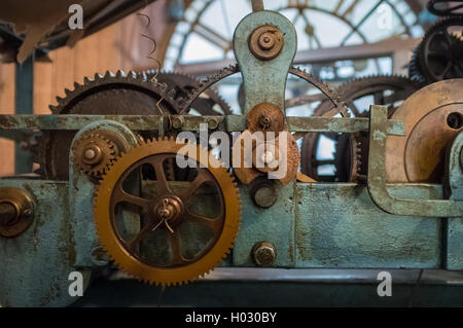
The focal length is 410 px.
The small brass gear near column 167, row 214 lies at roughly 53.3 cm from the camera.
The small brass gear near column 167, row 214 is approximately 19.5 cm in width.
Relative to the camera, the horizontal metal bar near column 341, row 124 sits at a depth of 57.9 cm.
